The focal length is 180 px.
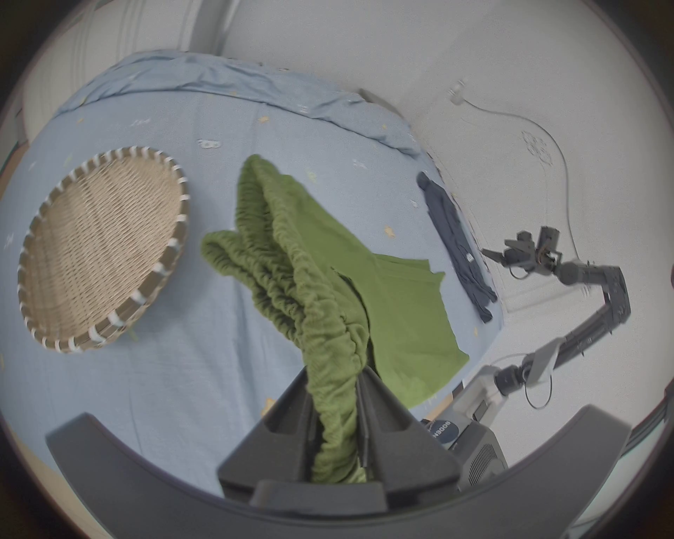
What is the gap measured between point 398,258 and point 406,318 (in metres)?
0.143

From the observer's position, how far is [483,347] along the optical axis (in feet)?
1.603

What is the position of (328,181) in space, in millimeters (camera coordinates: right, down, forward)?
(-19, -207, 400)

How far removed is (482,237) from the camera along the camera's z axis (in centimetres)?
80.3

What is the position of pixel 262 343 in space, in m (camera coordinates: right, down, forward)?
(-0.096, 0.095, 0.215)

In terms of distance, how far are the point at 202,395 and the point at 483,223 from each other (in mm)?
1204

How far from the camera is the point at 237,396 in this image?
0.574 feet

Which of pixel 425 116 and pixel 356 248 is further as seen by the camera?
pixel 425 116

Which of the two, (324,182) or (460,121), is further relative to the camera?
(460,121)

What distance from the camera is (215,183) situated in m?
0.259

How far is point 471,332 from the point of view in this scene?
0.476 meters

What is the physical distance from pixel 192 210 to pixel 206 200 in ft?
0.093

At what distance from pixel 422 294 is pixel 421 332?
0.290 feet

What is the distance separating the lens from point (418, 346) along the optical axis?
1.047 feet

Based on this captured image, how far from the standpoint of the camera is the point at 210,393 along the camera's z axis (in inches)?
6.37

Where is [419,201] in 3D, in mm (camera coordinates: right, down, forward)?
(305, -251, 610)

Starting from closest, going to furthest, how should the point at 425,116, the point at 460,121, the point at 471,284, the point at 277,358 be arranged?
1. the point at 277,358
2. the point at 471,284
3. the point at 460,121
4. the point at 425,116

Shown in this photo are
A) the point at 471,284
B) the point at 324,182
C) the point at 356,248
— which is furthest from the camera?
the point at 471,284

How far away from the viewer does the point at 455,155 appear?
0.874m

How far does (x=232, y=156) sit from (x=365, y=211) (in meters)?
0.315

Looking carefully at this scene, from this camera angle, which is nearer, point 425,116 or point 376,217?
point 376,217

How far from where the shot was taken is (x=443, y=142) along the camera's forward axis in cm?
92.1

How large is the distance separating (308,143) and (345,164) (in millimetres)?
120
